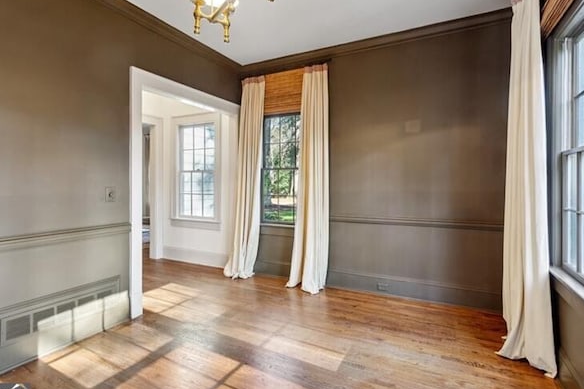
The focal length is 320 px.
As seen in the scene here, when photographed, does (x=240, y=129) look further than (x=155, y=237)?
No

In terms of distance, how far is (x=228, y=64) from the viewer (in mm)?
4410

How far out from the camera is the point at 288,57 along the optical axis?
14.1 ft

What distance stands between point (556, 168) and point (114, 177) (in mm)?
3610

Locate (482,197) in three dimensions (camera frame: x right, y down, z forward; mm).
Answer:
(1959, 30, 3319)

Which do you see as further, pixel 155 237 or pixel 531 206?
pixel 155 237

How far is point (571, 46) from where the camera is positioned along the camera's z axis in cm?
222

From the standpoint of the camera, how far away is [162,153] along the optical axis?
5650 millimetres

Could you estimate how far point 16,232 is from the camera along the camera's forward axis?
2.26m

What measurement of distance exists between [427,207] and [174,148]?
4213 mm

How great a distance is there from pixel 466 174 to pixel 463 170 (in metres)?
0.05

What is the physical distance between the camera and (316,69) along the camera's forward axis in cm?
404

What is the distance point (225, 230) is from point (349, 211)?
203 cm

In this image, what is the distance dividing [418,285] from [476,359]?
4.01 feet

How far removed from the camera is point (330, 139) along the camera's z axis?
409 centimetres

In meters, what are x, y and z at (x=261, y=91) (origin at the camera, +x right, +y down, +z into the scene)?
(-0.43, -1.44, 4.44)

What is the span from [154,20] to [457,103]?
3.28 metres

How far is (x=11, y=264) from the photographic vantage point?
225 centimetres

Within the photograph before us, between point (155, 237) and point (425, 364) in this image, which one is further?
point (155, 237)

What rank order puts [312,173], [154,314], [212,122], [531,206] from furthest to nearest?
[212,122], [312,173], [154,314], [531,206]

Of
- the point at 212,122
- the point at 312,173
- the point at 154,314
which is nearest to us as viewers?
the point at 154,314

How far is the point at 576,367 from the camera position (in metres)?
1.94

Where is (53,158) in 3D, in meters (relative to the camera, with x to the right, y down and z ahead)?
(-1.87, -0.28, 2.48)
